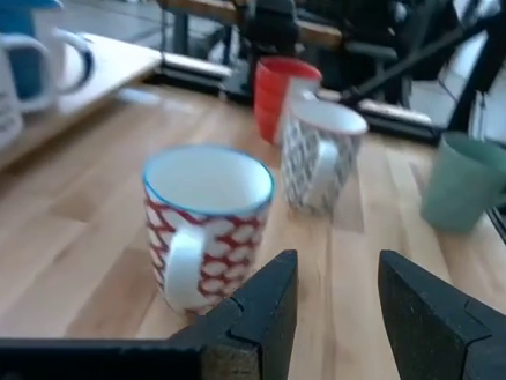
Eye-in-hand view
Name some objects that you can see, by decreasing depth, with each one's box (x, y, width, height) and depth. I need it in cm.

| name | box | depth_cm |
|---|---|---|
| gray patterned mug | [282, 92, 85, 123] | 35.8 |
| white mug | [142, 146, 133, 168] | 22.4 |

